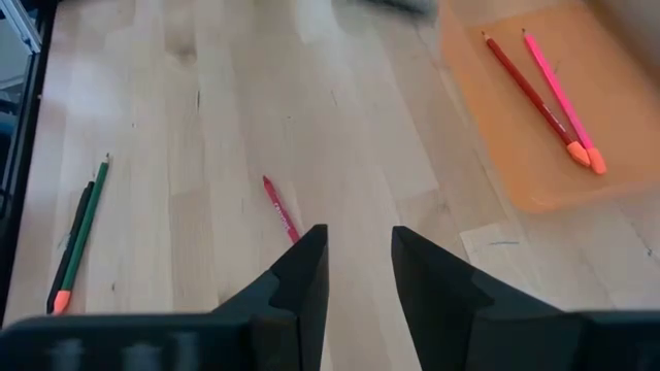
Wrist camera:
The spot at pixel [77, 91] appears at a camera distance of 18.2 inches.
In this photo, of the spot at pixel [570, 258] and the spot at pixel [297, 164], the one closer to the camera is the spot at pixel [570, 258].
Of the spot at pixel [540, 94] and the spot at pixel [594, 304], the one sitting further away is the spot at pixel [540, 94].
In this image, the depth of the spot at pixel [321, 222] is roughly 13.2 inches.
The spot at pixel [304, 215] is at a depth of 13.4 inches.
